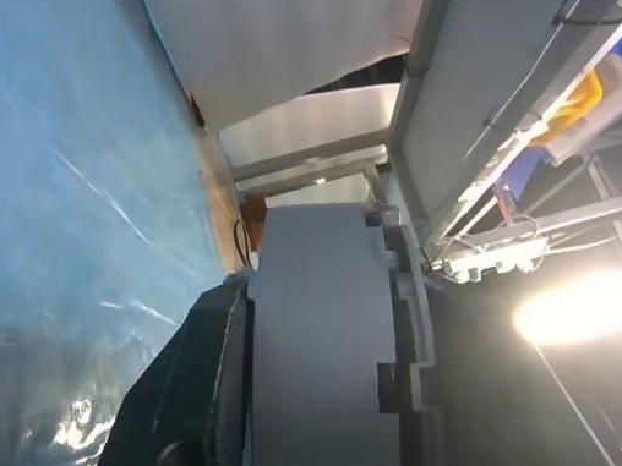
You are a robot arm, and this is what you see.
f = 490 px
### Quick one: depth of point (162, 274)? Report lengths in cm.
34.7 centimetres

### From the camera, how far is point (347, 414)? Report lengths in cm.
7.3 centimetres

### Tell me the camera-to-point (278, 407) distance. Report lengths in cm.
7.5 centimetres

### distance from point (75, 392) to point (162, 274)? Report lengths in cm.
17.3 centimetres

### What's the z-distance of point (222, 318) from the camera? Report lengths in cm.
7.3 centimetres

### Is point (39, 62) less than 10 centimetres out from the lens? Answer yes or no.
No

